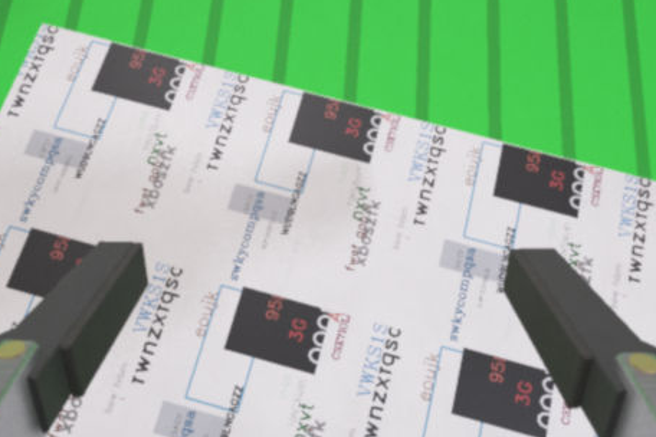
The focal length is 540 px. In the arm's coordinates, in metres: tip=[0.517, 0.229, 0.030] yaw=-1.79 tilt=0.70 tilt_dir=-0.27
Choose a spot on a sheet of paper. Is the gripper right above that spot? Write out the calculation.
Sheet of paper: pixel (294, 283)
Where the gripper would land if it went straight down: (315, 303)
Offset right in the image ≈ -0.009 m
Offset up in the image ≈ 0.007 m
Image right, in the arm's axes = (cos(yaw), sin(yaw)) = (cos(-1.79), sin(-1.79)) = (-0.217, -0.976)
Image up, in the arm's axes = (-sin(yaw), cos(yaw)) = (0.976, -0.217)
Move = offset right * image right + offset up * image up = -0.009 * (-0.217, -0.976) + 0.007 * (0.976, -0.217) = (0.009, 0.007) m
Goal = tip + move = (0.517, 0.229) + (0.009, 0.007) = (0.526, 0.236) m
Distance to move = sqrt(0.009^2 + 0.007^2) = 0.011 m
Lined up (within 0.02 m)? 0.011 < 0.02, so yes
